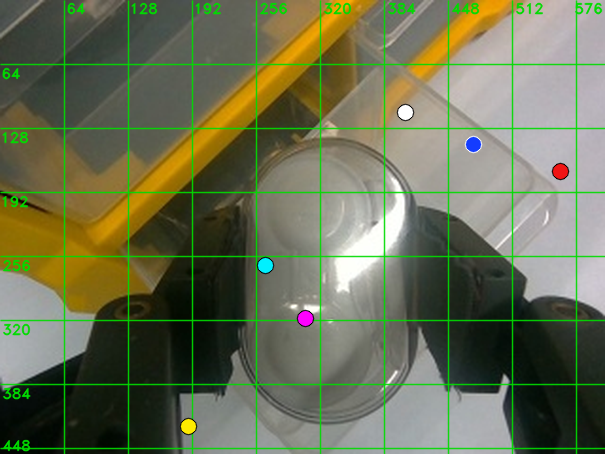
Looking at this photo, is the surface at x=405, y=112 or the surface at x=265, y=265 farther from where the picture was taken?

The surface at x=405, y=112.

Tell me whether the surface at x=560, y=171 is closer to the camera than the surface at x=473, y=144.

No.

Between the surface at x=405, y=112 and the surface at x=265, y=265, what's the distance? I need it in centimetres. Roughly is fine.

Approximately 11 centimeters.

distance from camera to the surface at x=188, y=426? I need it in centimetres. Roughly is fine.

Approximately 23 centimeters.

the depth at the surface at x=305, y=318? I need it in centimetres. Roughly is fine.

Approximately 8 centimeters.

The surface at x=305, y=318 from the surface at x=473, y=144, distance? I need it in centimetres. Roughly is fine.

Approximately 10 centimeters.

